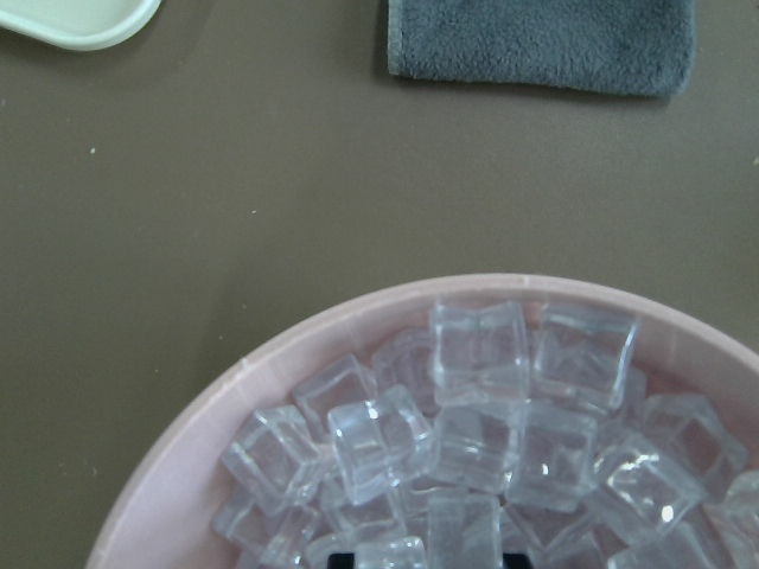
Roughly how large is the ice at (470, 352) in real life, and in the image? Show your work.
Actual span ~ 2.4 cm
Edge pixels: (432, 354), (527, 351)
Apparent span = sqrt((527 - 432)**2 + (354 - 351)**2) = 95 px
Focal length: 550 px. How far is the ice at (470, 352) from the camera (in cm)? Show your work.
Distance from the camera = focal length * actual span / apparent span = 550 * 2.4 / 95 = 13.9 cm
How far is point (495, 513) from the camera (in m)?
0.154
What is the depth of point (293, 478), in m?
0.161
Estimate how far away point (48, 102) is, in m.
0.239
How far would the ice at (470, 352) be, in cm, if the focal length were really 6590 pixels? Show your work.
Distance from the camera = focal length * actual span / apparent span = 6590 * 2.4 / 95 = 166.5 cm
